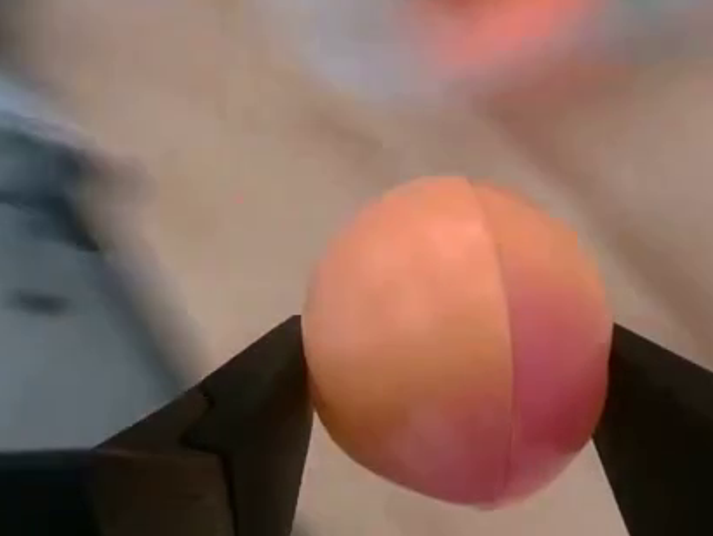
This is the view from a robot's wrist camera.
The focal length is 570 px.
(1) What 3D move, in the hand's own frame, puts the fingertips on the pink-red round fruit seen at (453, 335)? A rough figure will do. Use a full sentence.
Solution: The move that takes the tool tip to the pink-red round fruit seen at (453, 335), in its own frame, is 0 cm to the left, 2 cm up and 3 cm back.
